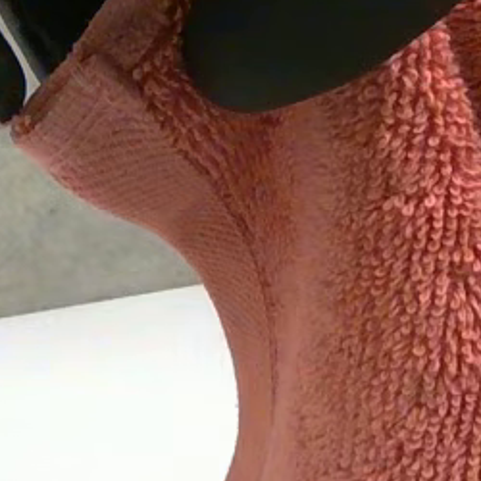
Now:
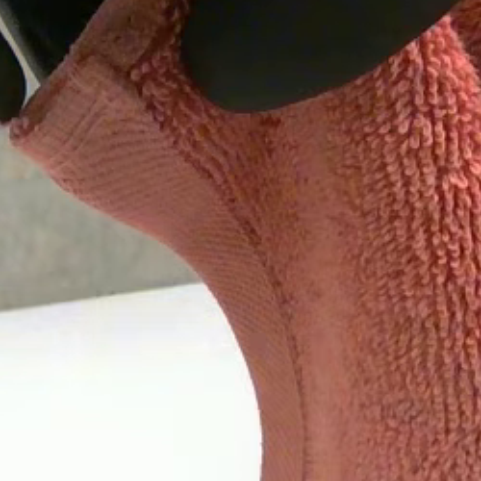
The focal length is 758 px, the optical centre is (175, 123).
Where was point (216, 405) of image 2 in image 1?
[143, 422]
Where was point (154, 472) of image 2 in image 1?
out of view
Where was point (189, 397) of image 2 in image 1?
[116, 415]
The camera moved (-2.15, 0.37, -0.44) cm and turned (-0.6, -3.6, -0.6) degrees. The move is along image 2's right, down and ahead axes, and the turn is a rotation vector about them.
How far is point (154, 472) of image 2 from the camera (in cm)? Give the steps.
In image 1: out of view, so can't triangulate
Depth by eye ≈ 47.7 cm
